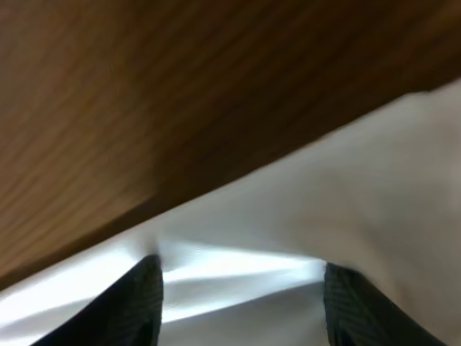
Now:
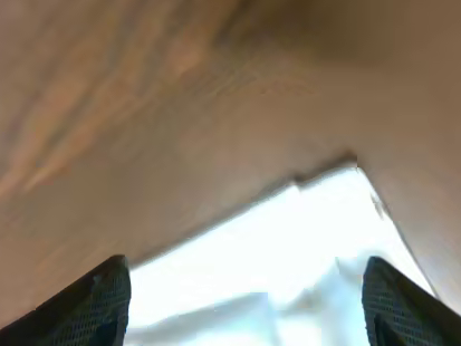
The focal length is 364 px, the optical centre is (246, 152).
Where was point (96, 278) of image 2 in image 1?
on the gripper
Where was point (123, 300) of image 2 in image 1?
on the gripper
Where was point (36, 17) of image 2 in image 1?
out of view
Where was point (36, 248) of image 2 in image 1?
out of view
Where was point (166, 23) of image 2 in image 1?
out of view
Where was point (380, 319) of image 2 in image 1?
on the gripper
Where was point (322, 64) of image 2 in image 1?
out of view
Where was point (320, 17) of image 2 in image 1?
out of view
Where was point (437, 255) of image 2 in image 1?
out of view
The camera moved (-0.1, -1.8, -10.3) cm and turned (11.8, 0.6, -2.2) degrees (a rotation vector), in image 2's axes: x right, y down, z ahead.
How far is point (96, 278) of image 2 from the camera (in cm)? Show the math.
Same point in image 1: it moves with the camera, so can't triangulate
Depth ~ 7.7 cm
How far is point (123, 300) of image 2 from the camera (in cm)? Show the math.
Same point in image 1: it moves with the camera, so can't triangulate
Depth ~ 9.0 cm
